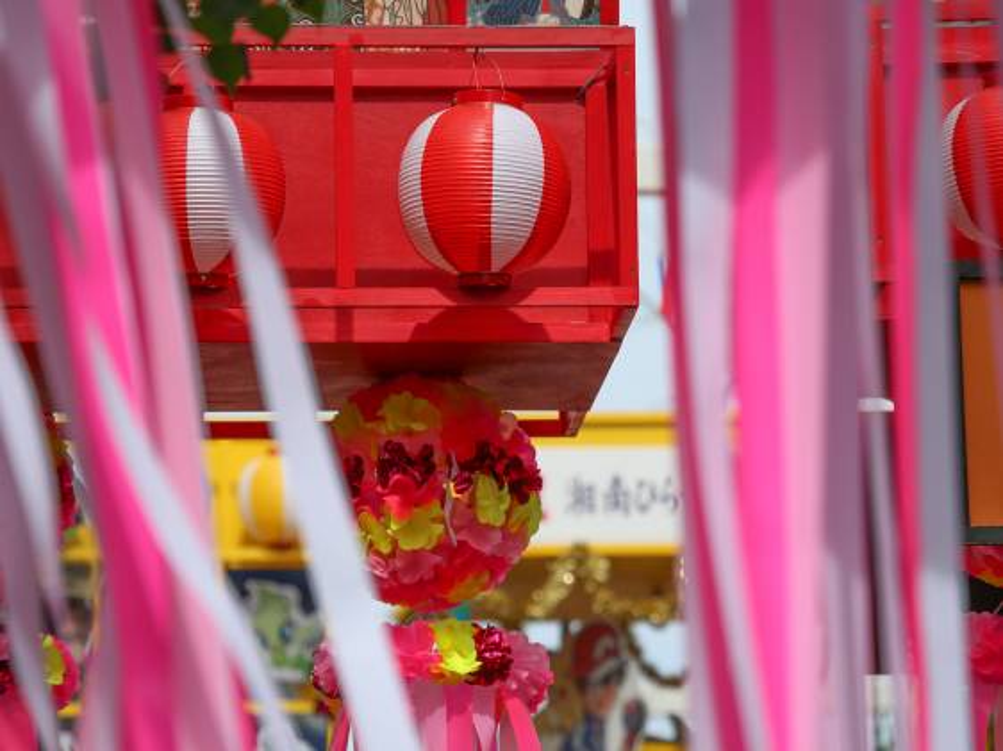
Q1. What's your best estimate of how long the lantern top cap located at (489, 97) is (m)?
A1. 0.10

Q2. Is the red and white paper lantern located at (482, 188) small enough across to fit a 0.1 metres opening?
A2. no

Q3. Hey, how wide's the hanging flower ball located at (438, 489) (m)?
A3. 0.33

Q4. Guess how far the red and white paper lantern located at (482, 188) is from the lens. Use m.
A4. 4.00

